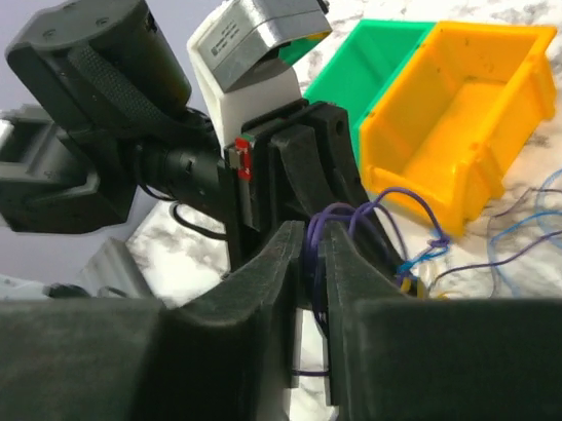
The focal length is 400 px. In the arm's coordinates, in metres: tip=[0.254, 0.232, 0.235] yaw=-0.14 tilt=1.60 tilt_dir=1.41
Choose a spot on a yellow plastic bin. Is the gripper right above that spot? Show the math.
Yellow plastic bin: pixel (446, 130)
Spot straight below the gripper: (490, 374)
Error right in the picture ≈ 0.021 m (as if seen from straight overhead; perspective puts the point's pixel left of the landing spot)
Error up in the picture ≈ 0.235 m
Picture right, in the arm's axes = (cos(yaw), sin(yaw)) = (cos(-0.14), sin(-0.14)) = (0.990, -0.140)
Picture up, in the arm's axes = (-sin(yaw), cos(yaw)) = (0.140, 0.990)
Move = error right * picture right + error up * picture up = 0.021 * (0.990, -0.140) + 0.235 * (0.140, 0.990) = (0.054, 0.230) m
New position = tip + move = (0.254, 0.232) + (0.054, 0.230) = (0.308, 0.462) m
Length of the move = sqrt(0.054^2 + 0.230^2) = 0.236 m
Lined up (within 0.02 m)? 0.236 >= 0.02, so no
